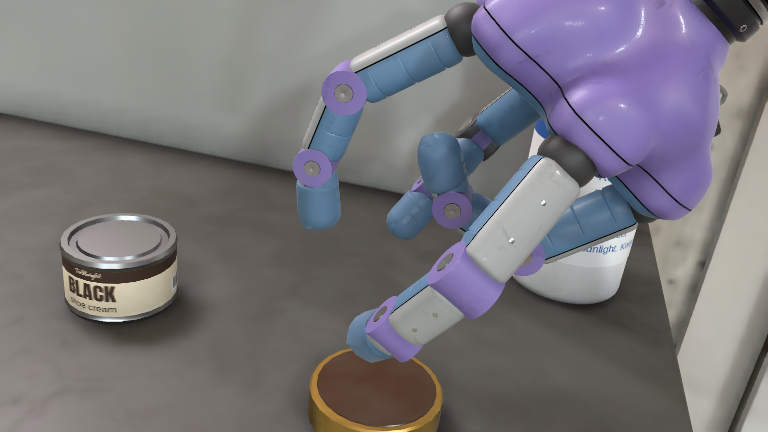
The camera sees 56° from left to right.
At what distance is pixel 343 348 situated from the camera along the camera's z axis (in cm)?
46.7

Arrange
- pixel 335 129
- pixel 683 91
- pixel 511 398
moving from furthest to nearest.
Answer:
pixel 511 398, pixel 335 129, pixel 683 91

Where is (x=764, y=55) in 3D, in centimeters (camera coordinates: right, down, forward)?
(38.2, -16.1, 72.0)

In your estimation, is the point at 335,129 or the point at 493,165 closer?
the point at 335,129

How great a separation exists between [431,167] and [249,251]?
26.9 cm

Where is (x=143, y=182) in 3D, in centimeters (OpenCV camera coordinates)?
(-22.2, -3.1, 66.3)

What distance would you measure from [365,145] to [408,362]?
1.006 feet

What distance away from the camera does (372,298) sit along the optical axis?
526 millimetres

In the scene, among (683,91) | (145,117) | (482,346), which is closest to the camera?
(683,91)

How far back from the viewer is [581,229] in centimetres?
33.8

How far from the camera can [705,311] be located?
2.700ft

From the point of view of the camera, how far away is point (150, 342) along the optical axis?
45.0 centimetres

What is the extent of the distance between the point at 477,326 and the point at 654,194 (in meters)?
0.237

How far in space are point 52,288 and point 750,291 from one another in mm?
708

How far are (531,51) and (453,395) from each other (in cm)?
23.6

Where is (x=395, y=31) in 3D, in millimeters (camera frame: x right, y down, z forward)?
(10, -164, 639)

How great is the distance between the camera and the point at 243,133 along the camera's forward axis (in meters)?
0.716

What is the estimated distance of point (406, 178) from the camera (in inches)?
27.27

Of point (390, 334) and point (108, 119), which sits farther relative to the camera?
point (108, 119)

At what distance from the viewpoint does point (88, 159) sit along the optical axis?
696 mm

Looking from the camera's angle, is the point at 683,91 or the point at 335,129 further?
the point at 335,129

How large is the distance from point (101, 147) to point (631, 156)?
1.966ft

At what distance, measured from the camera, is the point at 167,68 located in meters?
0.708
